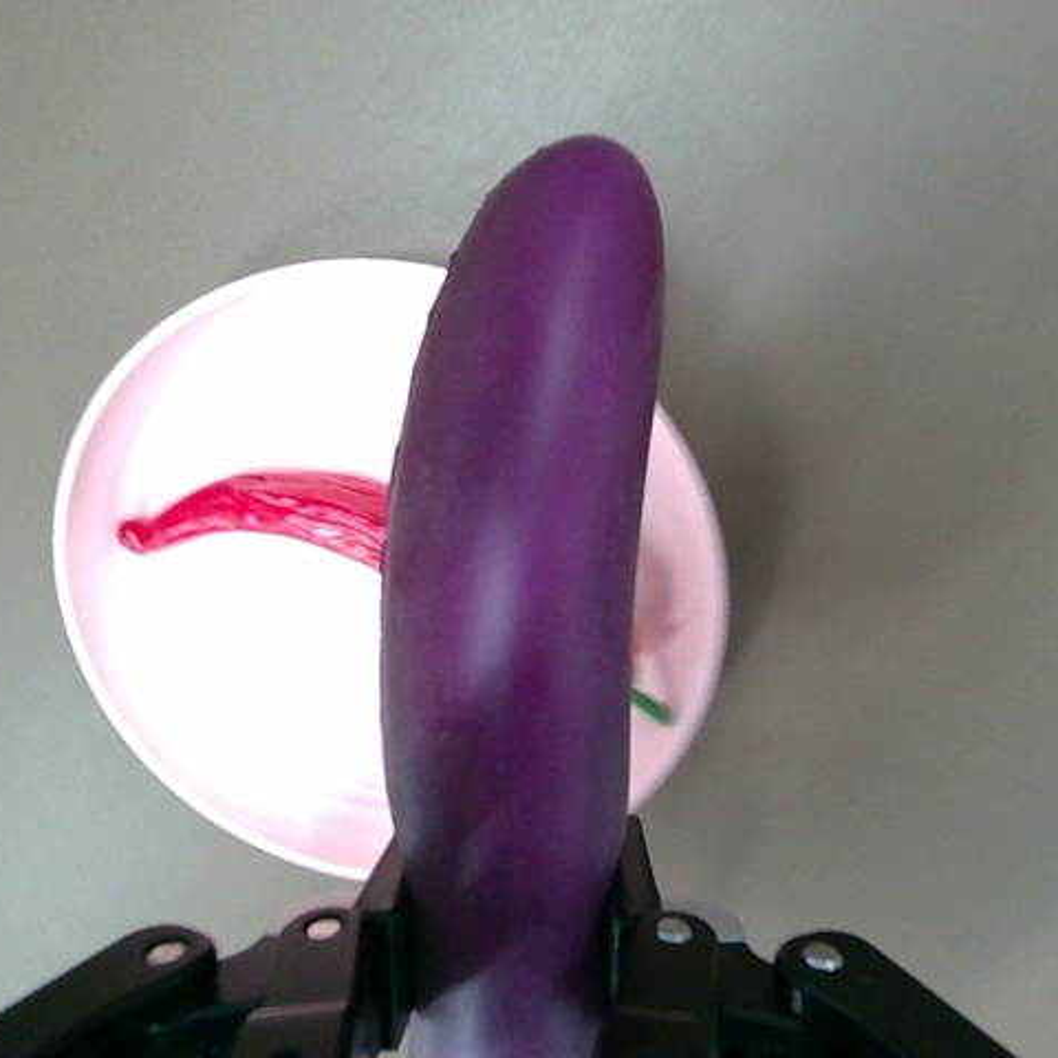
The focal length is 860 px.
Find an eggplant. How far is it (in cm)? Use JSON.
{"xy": [525, 439], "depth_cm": 10.6}
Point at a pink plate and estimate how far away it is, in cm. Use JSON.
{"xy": [225, 649], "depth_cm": 27.9}
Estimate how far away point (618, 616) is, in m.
0.115
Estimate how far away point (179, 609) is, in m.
0.272
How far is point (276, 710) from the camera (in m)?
0.285
